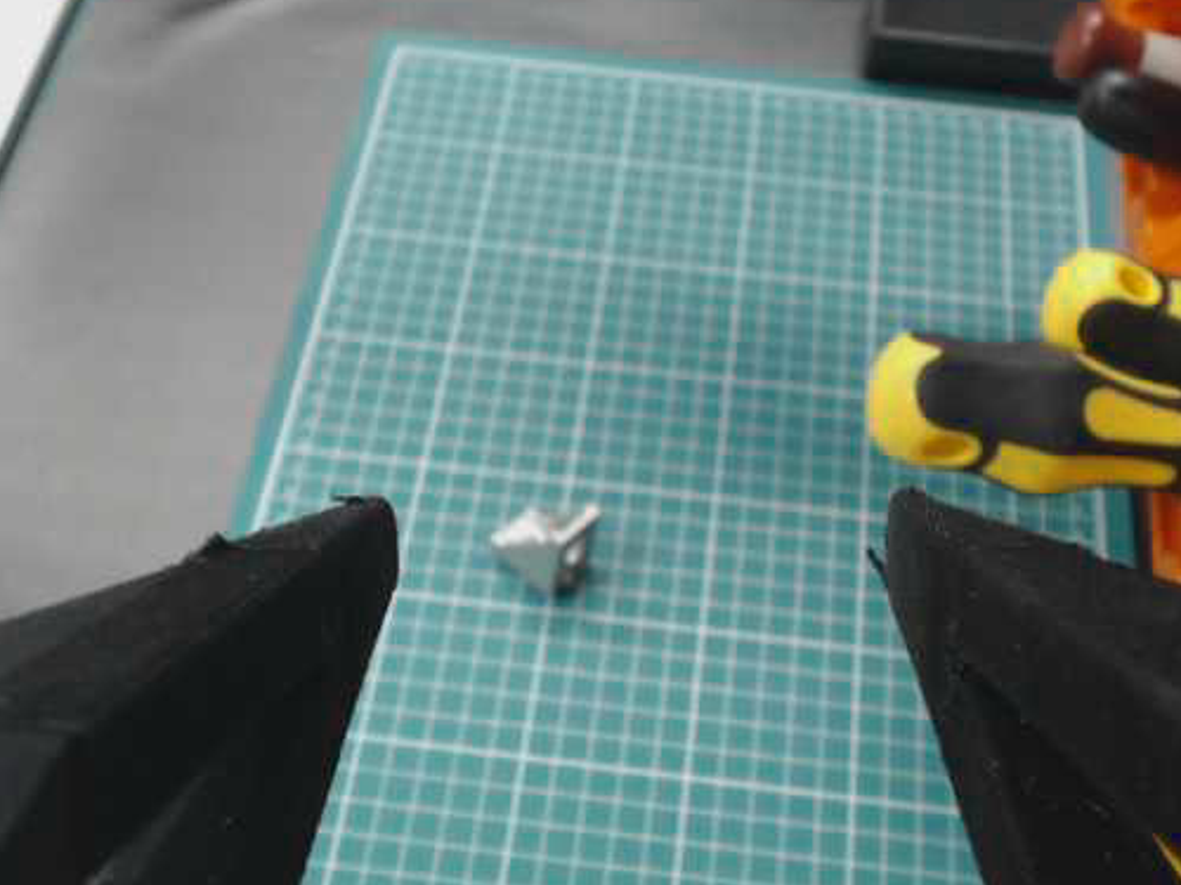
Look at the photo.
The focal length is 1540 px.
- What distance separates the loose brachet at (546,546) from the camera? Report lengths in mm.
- Estimated at 457mm.
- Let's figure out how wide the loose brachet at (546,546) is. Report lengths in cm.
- Approximately 3.0cm.
